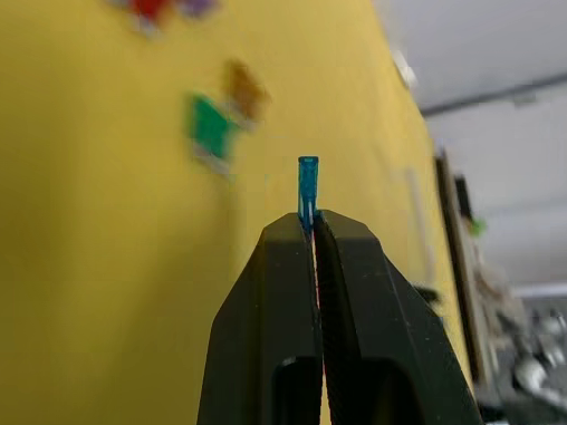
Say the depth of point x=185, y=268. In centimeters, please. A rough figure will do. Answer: 12 centimeters
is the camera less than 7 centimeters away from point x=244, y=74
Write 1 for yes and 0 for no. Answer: 0
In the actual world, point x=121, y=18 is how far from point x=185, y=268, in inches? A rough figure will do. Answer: 3 inches
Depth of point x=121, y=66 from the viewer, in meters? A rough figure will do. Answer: 0.12 meters
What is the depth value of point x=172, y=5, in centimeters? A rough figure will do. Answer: 14 centimeters
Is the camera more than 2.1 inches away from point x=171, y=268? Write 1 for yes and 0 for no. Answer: 1
